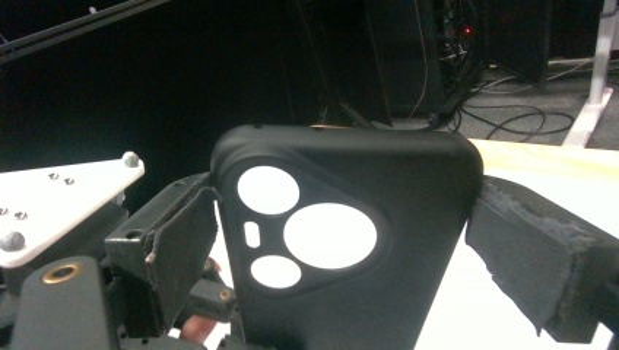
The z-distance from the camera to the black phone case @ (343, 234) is 9.0 centimeters.
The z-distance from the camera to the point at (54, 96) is 82.6 centimeters.
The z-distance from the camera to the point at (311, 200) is 8.5 centimeters.
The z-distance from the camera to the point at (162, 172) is 108.0 centimeters.
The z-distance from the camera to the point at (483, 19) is 173.0 centimeters.
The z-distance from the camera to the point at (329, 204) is 8.5 centimeters.
